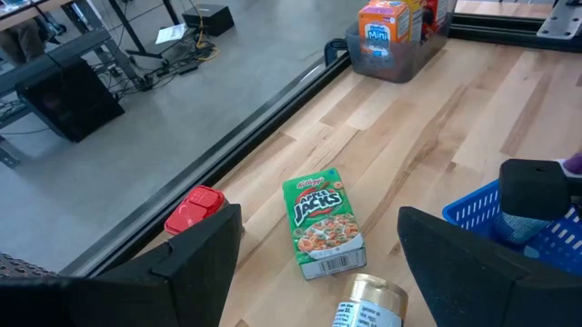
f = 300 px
- Check the length of the green cereal carton at 328,240. I need it in inches. Reply in plain English.
- Best guess, 4.9 inches.
- For a two-finger grasp, how wide is the green cereal carton at 328,240? I need it in inches. Reply in plain English.
- That'd be about 2.9 inches.
- Which is nearer to us in this shot, the green cereal carton at 328,240 or the gold-lidded jar at 375,299? Reply in plain English.
- The gold-lidded jar sits closer.
